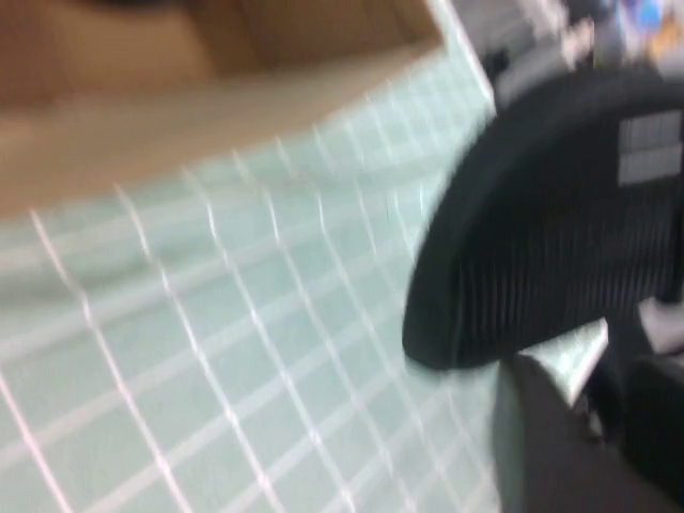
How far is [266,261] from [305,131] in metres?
0.11

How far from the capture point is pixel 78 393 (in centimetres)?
28.0

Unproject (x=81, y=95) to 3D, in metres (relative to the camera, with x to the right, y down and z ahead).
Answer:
(-0.134, -0.089, 0.339)

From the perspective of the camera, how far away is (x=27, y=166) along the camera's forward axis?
0.21 metres

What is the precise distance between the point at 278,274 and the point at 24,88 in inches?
6.60

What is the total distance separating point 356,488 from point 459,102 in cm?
45.0

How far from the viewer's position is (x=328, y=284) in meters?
0.43

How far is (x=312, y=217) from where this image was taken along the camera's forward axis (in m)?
0.44

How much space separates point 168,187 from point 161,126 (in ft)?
0.38

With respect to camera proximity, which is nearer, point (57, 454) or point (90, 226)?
point (57, 454)

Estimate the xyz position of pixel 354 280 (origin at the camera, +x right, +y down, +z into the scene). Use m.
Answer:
(0.011, 0.011, 0.449)

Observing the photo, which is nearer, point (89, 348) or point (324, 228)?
point (89, 348)

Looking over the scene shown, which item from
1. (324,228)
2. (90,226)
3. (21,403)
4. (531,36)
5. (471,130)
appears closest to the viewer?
(21,403)

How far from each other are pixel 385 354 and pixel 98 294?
0.21 metres

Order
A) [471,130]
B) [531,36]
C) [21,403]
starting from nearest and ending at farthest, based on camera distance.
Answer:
[21,403]
[471,130]
[531,36]

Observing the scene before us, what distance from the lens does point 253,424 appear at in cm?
34.5

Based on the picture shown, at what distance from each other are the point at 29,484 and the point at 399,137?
410mm

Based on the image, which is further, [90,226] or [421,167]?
[421,167]

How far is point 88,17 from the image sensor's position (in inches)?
14.07

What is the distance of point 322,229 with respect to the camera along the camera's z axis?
440 millimetres

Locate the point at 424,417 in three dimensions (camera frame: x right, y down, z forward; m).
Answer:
(0.061, 0.108, 0.456)

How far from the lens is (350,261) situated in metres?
0.45

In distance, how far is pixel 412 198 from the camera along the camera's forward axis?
543mm
